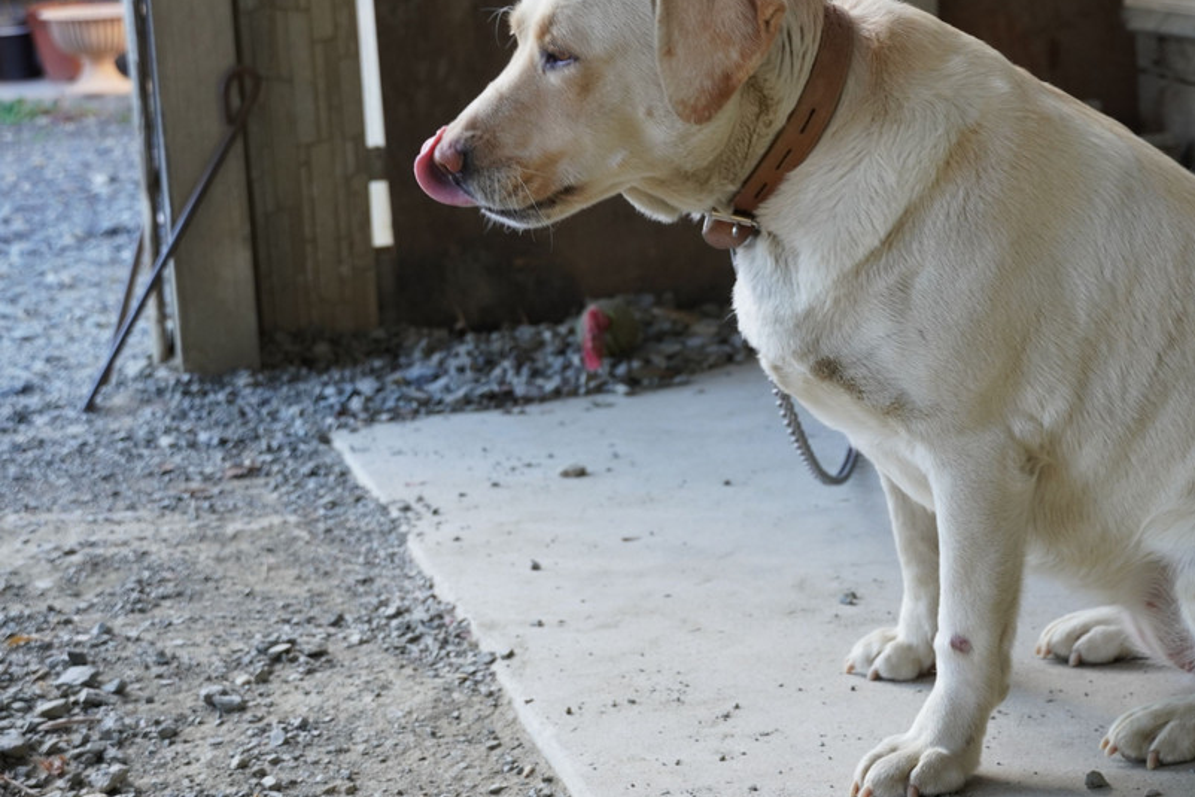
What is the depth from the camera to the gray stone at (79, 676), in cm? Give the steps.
Edge pixels: (57, 677), (97, 674)
Physical span parallel to the image plane: about 8.5 cm
Apparent span = sqrt((97 - 57)^2 + (677 - 674)^2) = 40 px
Focal length: about 1650 px
Distance = focal length * physical span / apparent span = 1650 * 8.5 / 40 = 350.6 cm
